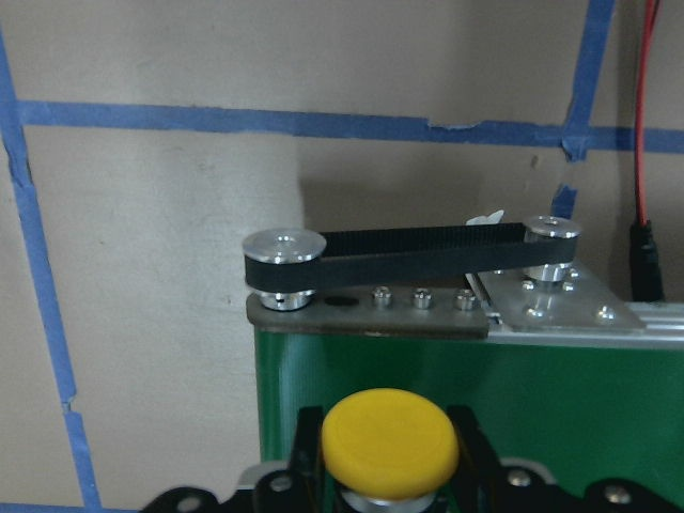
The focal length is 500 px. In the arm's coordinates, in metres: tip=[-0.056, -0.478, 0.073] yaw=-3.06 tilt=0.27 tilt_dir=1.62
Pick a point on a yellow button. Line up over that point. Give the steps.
Yellow button: at (390, 446)
Going straight down, the gripper lands at: (372, 308)
Offset right in the picture ≈ 0.000 m
Offset up in the picture ≈ 0.016 m (measured parallel to the ground, though from here the point appears below the landing spot)
Picture right, in the arm's axes = (cos(yaw), sin(yaw)) = (cos(-3.06), sin(-3.06)) = (-0.997, -0.082)
Picture up, in the arm's axes = (-sin(yaw), cos(yaw)) = (0.082, -0.997)
Move = offset right * picture right + offset up * picture up = 0.000 * (-0.997, -0.082) + 0.016 * (0.082, -0.997) = (0.001, -0.016) m
New position = tip + move = (-0.056, -0.478) + (0.001, -0.016) = (-0.055, -0.494) m
Length of the move = sqrt(0.001^2 + (-0.016)^2) = 0.016 m
Lined up already (within 0.02 m)? 0.016 < 0.02, so yes
